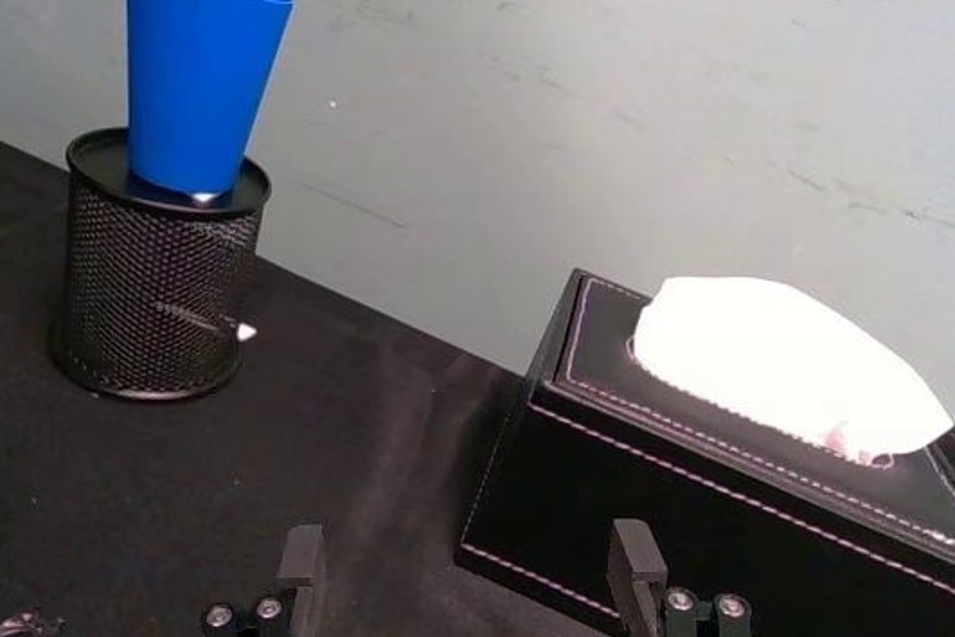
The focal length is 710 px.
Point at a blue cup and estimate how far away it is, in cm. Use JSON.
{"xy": [207, 26], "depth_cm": 25.2}
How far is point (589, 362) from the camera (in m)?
0.273
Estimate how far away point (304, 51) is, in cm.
68.6
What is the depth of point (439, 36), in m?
0.637
